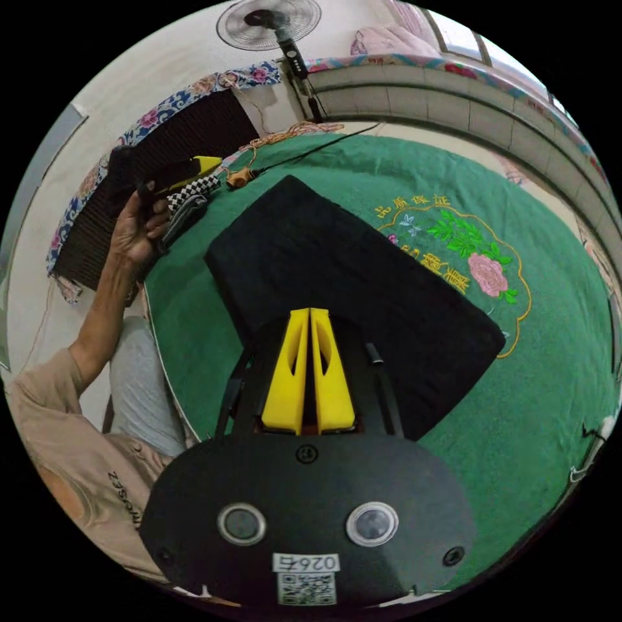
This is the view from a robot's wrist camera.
**Question:** The spot at (381, 281) and the spot at (345, 387): distance? Answer in m. Answer in a sentence.
**Answer:** The vector from the spot at (381, 281) to the spot at (345, 387) has a length of 0.161 m.

**Question:** Depth estimate for the spot at (396, 367), please. Answer in m. Answer in a sentence.
**Answer:** The distance from the camera to the spot at (396, 367) comes out to 0.167 m.

**Question:** In the actual world, the spot at (331, 188) is how far from the spot at (354, 408)? Answer in m. Answer in a sentence.
**Answer:** The distance of the spot at (331, 188) from the spot at (354, 408) is about 0.384 m.

**Question:** What's the depth to the spot at (331, 188)? Answer in m. Answer in a sentence.
**Answer:** From the viewpoint of this photo, the spot at (331, 188) is 0.315 m away.

**Question:** When you look at this picture and think about how far things are from the camera, which would you say is nearer, the spot at (354, 408) or the spot at (452, 396)? Answer in a sentence.
**Answer:** Of the spot at (354, 408) and the spot at (452, 396), the one in front from the camera's view is the spot at (354, 408).

**Question:** The spot at (381, 281) or the spot at (345, 387): which one is farther away from the camera? Answer in a sentence.
**Answer:** Depth comparison of the spot at (381, 281) and the spot at (345, 387): the farther is the spot at (381, 281).

**Question:** Based on this photo, what's the distance between the spot at (452, 396) and the spot at (396, 367)? Answer in m. Answer in a sentence.
**Answer:** The segment joining the spot at (452, 396) and the spot at (396, 367) has a length of 0.070 m.

**Question:** What's the depth of the spot at (442, 451) in this frame? Answer in m. Answer in a sentence.
**Answer:** The range from the camera to the spot at (442, 451) is 0.127 m.

